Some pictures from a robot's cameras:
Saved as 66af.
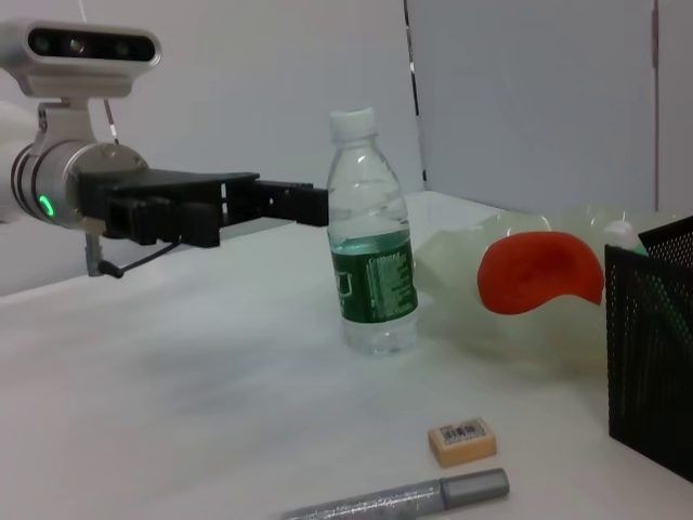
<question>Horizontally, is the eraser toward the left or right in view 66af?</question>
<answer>Right.</answer>
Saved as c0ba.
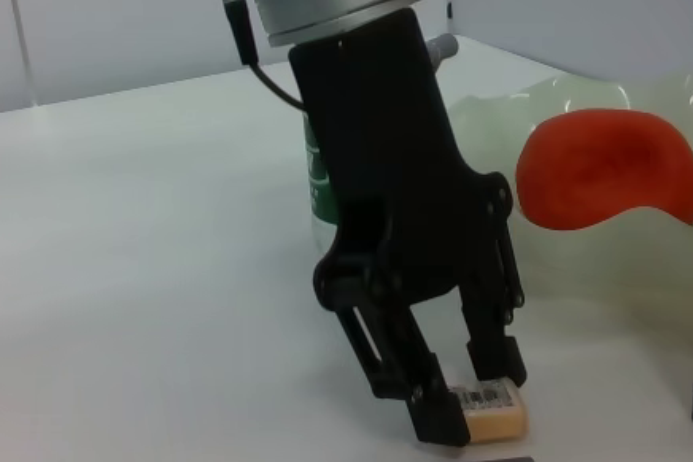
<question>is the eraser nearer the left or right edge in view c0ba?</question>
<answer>Right.</answer>
